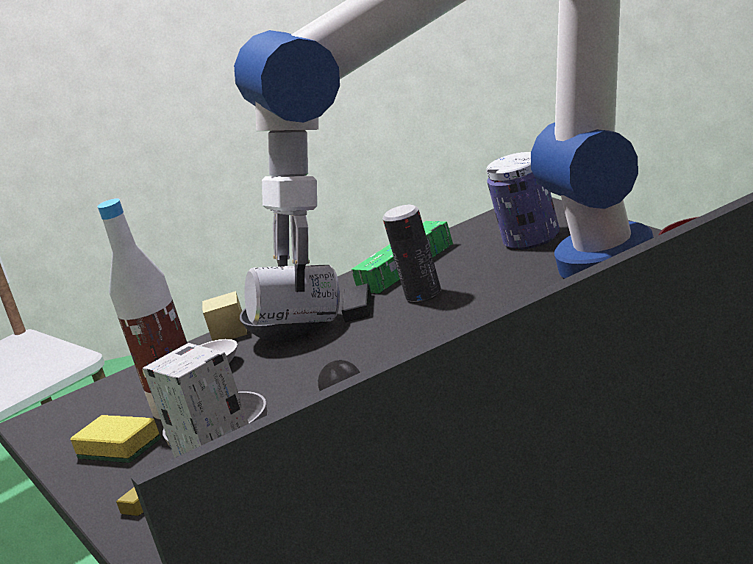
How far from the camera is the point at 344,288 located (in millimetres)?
2535

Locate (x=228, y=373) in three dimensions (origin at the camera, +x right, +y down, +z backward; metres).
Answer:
(-0.165, 0.102, -1.864)

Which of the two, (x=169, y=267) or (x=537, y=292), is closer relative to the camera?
(x=537, y=292)

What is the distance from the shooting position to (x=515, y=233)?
2.469 meters

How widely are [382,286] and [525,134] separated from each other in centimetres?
219.8

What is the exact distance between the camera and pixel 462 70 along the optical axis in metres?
4.554

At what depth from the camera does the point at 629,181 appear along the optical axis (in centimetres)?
225.6

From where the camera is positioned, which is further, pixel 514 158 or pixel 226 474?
pixel 514 158

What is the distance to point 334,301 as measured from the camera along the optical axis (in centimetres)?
215.3

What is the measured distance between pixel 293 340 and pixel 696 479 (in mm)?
795

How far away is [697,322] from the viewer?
5.571 feet

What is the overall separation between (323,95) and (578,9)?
0.366 meters

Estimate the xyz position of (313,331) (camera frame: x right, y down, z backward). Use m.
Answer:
(-0.090, 0.071, -2.388)

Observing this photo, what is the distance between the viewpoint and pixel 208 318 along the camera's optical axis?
8.048 ft

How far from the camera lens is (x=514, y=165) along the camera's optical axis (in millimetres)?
2449

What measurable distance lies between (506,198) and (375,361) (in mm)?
365

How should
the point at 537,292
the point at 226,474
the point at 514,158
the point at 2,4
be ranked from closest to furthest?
the point at 226,474 → the point at 537,292 → the point at 514,158 → the point at 2,4
